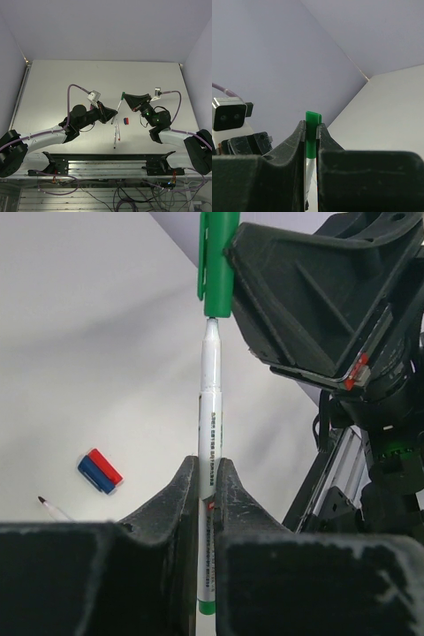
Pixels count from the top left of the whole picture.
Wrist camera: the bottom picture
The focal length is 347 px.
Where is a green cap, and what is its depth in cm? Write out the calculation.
Position in the image: (216, 256)
Edge pixels: (198, 262), (230, 265)
Apparent span = sqrt((230 - 198)^2 + (265 - 262)^2) = 32 px
Actual span ≈ 1.3 cm
Depth = focal length * actual span / apparent span = 347 * 1.3 / 32 = 14.1 cm
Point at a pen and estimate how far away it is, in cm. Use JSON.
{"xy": [209, 389], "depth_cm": 13.7}
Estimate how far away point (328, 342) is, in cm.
17.0
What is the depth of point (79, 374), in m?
0.38
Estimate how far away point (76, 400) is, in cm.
35.8
